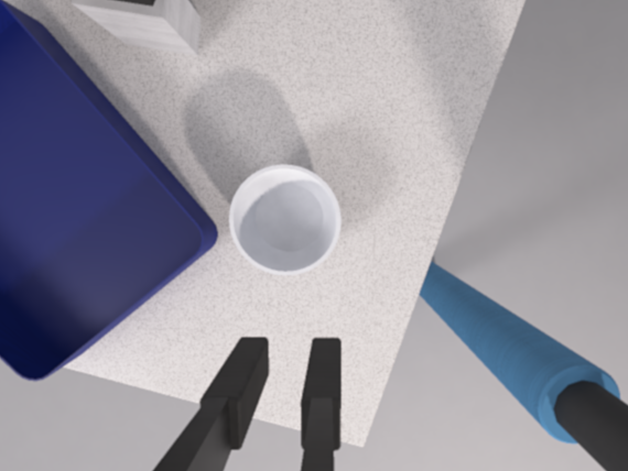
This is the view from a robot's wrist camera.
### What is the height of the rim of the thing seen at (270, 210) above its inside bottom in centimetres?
3.8 cm

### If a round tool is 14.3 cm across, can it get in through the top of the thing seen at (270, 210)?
No

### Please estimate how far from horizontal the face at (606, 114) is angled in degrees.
0 degrees

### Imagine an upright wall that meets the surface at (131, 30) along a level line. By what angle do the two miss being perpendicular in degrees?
90 degrees

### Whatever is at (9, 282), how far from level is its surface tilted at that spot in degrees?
0 degrees

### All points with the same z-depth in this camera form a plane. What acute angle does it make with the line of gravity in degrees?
83 degrees

